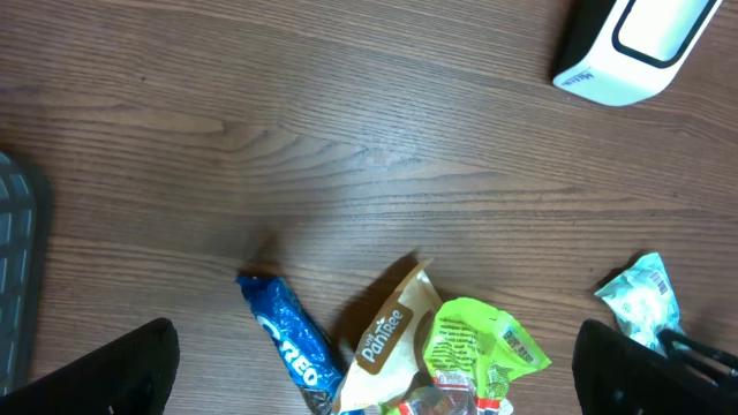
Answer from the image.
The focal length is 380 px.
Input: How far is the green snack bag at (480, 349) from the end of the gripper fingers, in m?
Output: ~0.248 metres
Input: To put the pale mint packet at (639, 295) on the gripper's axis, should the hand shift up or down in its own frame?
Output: down
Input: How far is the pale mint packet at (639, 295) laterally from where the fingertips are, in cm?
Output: right: 29.3 centimetres
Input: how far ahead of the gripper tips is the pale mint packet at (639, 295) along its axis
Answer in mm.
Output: ~251 millimetres
